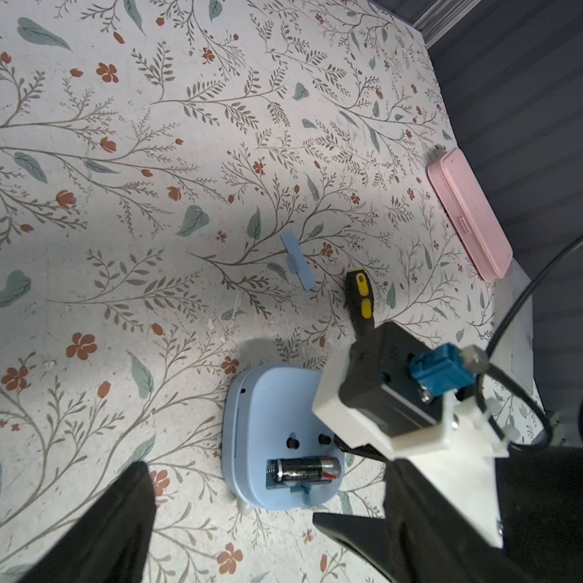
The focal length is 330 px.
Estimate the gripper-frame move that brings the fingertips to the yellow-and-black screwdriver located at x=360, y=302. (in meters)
Right: 0.10 meters, down: 0.07 meters and forward: 0.23 meters

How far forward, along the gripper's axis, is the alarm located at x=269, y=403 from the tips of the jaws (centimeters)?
10 centimeters

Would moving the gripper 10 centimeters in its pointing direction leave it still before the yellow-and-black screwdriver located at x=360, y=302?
Yes

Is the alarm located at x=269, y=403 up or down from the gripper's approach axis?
Down

